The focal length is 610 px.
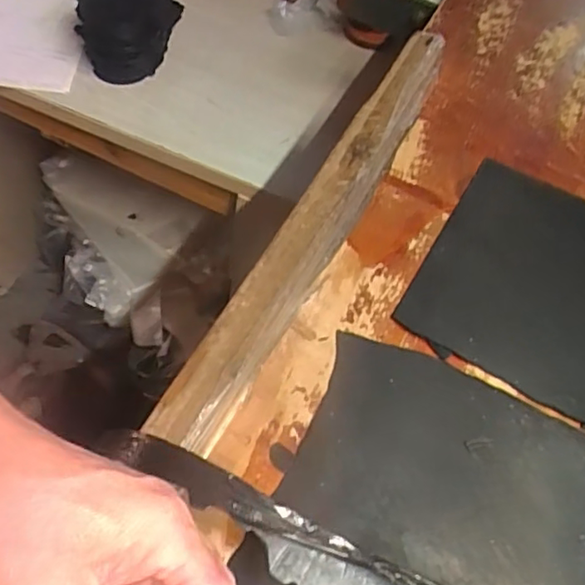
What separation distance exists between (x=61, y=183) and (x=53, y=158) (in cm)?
5.9

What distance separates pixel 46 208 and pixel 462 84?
1086 millimetres

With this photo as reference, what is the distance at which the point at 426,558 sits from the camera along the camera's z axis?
338 millimetres

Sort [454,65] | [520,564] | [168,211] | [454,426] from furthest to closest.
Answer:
[168,211], [454,65], [454,426], [520,564]

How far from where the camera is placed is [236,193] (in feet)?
2.559

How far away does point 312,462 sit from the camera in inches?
14.30

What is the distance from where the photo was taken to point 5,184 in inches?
55.52

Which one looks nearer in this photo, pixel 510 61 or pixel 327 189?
pixel 327 189

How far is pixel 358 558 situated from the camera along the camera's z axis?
30.4 cm

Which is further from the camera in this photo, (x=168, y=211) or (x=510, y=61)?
(x=168, y=211)

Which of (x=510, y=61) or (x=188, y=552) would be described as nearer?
(x=188, y=552)

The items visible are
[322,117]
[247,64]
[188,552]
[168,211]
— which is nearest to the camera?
[188,552]

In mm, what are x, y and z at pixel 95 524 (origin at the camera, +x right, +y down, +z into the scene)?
(-70, 83, 219)

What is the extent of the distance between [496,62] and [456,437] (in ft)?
1.404

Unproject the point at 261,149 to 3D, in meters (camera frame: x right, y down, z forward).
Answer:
(-0.040, -0.185, 0.791)

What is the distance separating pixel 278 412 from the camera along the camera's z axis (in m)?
0.382

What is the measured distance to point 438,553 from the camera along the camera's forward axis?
340mm

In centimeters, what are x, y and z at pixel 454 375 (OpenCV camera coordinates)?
(10.9, 5.6, 41.0)

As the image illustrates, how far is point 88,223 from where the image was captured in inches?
50.55

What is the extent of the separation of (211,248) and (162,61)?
17.64 inches

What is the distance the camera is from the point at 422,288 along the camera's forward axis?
0.448 metres

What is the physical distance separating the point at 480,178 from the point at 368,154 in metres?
0.105

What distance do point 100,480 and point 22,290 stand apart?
136.3 cm
